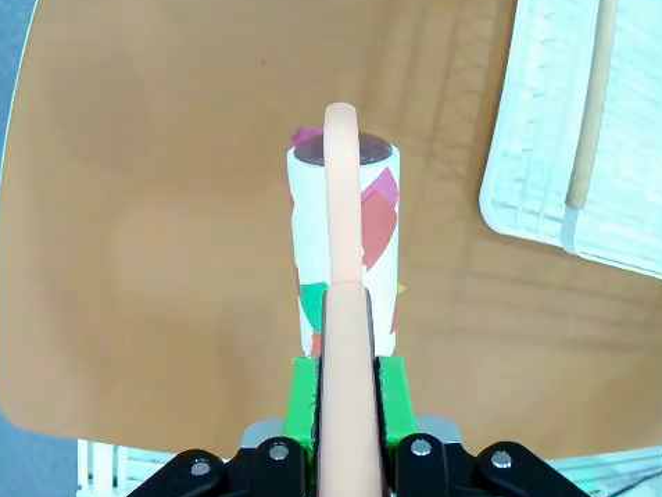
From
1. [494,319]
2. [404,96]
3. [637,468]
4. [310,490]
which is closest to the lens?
[310,490]

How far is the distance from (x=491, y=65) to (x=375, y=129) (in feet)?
0.415

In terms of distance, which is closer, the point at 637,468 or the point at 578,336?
the point at 578,336

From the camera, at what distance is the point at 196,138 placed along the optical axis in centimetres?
36.8

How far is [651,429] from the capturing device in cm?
59.2

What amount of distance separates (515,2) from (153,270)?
39.5cm

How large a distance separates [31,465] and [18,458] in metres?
0.045

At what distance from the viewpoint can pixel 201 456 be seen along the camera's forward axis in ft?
0.332

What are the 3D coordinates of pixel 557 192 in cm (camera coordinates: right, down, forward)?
(22.1, -5.5, 45.8)

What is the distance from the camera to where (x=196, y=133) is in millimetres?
368

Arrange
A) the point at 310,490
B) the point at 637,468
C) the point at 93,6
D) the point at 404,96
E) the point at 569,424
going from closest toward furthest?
the point at 310,490 → the point at 93,6 → the point at 404,96 → the point at 569,424 → the point at 637,468

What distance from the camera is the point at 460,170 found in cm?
42.8

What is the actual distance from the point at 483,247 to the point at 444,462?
37.6cm

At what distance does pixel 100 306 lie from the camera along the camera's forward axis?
1.236 feet

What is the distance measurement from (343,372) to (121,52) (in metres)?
0.322

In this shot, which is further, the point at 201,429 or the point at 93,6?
the point at 201,429

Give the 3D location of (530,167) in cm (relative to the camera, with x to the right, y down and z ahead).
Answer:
(18.7, -7.7, 44.4)

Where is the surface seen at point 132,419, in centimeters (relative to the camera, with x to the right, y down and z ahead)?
(-17.5, 15.0, 40.3)

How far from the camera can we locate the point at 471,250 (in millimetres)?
448

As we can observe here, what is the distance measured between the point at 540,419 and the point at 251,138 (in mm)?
434

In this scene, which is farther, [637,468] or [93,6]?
[637,468]

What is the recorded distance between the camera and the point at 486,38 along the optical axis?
40.7cm

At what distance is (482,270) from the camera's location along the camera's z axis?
0.455 meters
